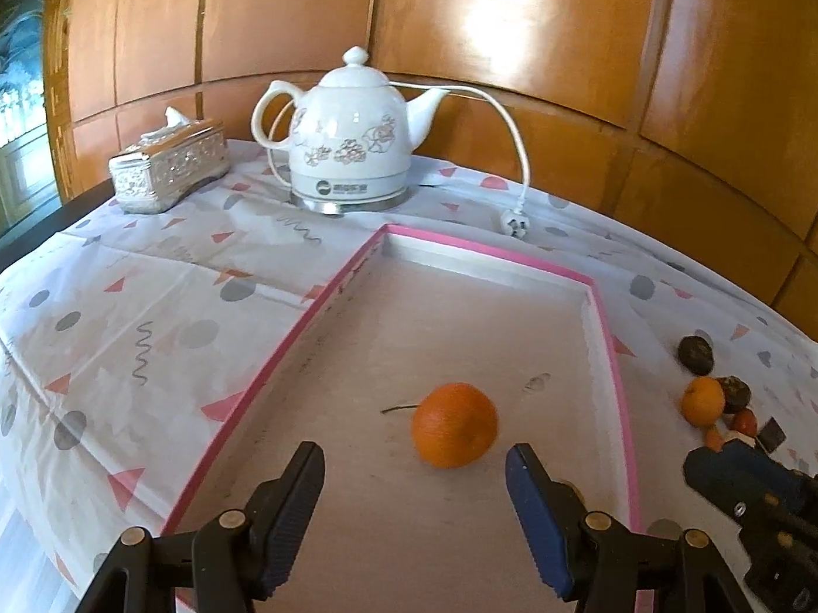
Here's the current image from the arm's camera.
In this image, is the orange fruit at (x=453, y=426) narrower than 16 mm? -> no
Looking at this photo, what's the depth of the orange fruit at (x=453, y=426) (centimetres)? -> 15.0 cm
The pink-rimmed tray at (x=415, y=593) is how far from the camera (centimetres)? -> 12.5 cm
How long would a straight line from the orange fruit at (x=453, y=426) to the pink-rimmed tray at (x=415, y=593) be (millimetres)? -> 75 mm
